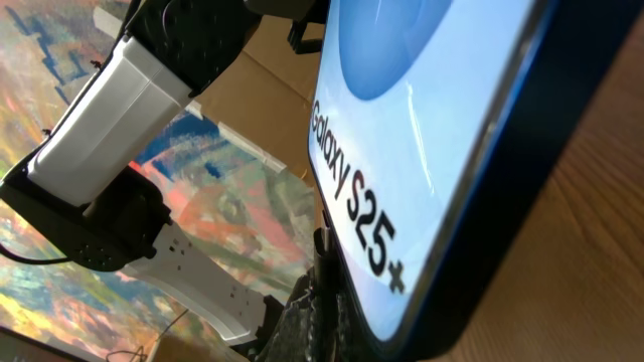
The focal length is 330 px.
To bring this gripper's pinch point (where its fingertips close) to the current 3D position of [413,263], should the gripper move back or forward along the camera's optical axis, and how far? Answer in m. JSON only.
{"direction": "back", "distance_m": 0.045}

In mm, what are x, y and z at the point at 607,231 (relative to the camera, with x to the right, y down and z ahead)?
(288, 53, 323)

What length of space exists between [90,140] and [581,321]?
45.9 cm

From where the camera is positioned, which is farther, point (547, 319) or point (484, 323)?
point (484, 323)

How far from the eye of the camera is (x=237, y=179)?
3.376ft

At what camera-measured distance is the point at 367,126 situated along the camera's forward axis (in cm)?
7.5

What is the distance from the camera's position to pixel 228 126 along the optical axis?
3.006 feet

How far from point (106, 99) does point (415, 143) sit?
0.259 m

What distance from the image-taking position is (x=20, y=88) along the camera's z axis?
33.72 inches

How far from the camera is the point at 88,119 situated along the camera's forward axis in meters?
0.248

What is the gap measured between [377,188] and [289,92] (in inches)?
32.82

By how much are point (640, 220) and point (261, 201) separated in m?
0.918

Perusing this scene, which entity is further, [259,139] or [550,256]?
[259,139]

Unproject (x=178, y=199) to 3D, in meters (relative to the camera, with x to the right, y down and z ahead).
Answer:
(-0.461, 0.067, 1.070)

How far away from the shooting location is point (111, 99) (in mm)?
239

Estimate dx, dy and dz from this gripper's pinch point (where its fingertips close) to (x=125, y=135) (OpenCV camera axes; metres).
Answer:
(-0.156, -0.070, 0.167)

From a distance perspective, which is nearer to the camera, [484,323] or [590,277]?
[590,277]

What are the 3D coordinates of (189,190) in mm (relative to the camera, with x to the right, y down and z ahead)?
(-416, 37, 1050)

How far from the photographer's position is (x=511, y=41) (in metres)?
0.036

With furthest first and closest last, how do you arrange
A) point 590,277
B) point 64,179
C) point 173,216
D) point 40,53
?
point 173,216, point 40,53, point 590,277, point 64,179

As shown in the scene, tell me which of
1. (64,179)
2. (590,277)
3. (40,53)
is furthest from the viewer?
(40,53)

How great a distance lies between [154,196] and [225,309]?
0.172 m

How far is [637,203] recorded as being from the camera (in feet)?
1.036

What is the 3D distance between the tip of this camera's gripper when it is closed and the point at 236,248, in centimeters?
116.3

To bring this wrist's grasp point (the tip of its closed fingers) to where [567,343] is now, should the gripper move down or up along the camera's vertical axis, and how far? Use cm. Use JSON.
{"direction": "down", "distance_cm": 11.8}

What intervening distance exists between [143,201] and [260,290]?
105.8 centimetres

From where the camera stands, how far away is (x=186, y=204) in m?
1.081
